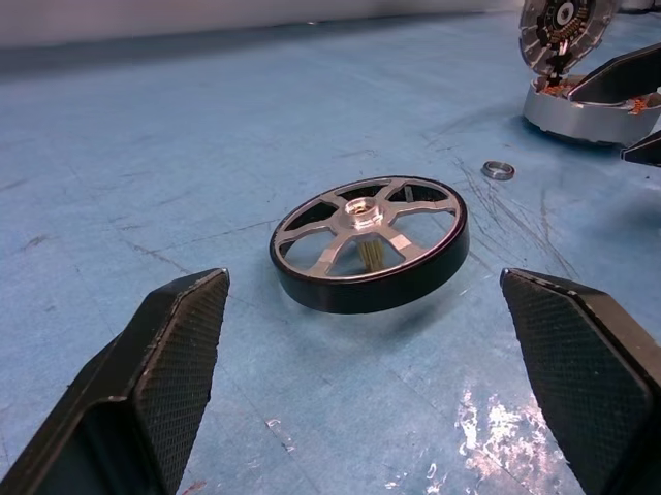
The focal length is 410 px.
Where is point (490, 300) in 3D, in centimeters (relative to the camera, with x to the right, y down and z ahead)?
(6.8, 2.2, 17.5)

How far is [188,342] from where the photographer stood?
78 millimetres

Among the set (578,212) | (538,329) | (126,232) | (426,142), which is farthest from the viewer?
(426,142)

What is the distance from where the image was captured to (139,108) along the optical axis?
329 mm

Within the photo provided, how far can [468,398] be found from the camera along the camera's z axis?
139mm

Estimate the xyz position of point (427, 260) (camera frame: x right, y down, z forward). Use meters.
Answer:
(0.034, 0.004, 0.146)

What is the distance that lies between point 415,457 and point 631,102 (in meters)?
0.283

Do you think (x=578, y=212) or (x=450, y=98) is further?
(x=450, y=98)

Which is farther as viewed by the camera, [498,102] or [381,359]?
[498,102]

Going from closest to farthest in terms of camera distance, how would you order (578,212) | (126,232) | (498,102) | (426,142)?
(126,232), (578,212), (426,142), (498,102)

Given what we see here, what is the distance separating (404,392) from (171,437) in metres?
0.089

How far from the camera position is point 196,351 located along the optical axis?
0.269 ft

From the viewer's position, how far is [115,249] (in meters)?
0.192

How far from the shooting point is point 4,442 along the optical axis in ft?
0.399

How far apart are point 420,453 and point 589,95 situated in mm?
252

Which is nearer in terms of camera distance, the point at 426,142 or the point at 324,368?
the point at 324,368

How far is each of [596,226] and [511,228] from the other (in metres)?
0.049

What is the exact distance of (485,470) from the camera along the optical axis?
0.394 feet

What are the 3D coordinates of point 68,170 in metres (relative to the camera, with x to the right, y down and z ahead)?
(-0.163, -0.049, 0.247)

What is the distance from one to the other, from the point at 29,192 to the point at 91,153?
51 mm

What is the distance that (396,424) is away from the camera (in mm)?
131

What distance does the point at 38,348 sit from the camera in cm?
14.8

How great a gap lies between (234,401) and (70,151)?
22.8cm
